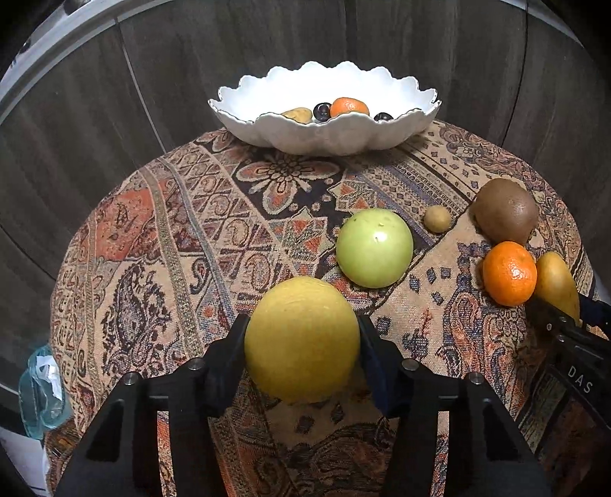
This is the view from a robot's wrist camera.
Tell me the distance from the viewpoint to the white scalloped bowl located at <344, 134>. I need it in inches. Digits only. 6.7
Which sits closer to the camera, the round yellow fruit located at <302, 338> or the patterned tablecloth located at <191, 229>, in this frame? round yellow fruit
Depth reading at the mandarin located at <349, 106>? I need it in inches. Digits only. 8.8
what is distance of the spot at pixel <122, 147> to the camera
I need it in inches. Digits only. 11.2
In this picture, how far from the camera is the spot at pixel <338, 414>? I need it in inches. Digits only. 4.1
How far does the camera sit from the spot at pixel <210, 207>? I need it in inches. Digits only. 8.1
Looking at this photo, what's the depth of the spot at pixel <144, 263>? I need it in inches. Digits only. 6.8
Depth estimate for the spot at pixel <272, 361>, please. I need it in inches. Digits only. 3.4
